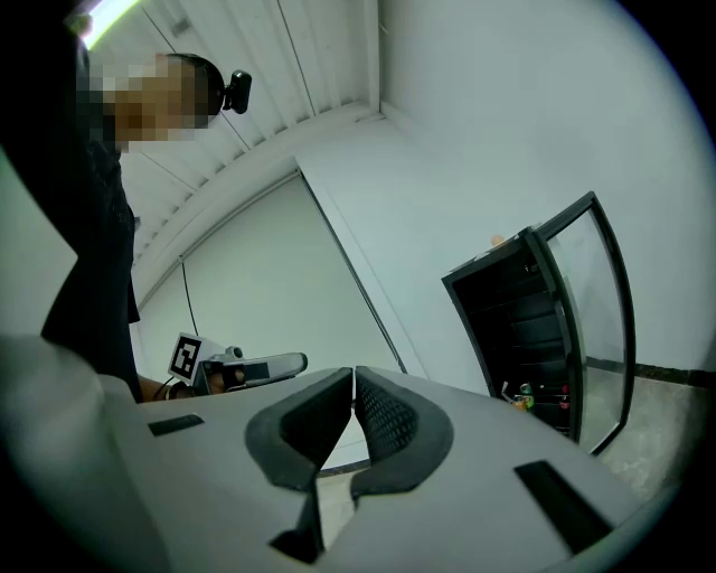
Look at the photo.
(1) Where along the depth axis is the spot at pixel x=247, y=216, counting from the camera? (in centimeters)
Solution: 143.0 centimeters
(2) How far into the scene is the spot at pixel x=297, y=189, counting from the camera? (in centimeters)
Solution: 142.7 centimeters
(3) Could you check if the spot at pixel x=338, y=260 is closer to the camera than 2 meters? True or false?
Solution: True
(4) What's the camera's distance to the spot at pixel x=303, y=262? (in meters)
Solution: 1.288 meters
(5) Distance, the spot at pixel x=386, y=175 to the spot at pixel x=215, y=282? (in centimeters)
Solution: 182.1 centimeters
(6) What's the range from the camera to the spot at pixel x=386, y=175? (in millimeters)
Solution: 1210 millimeters
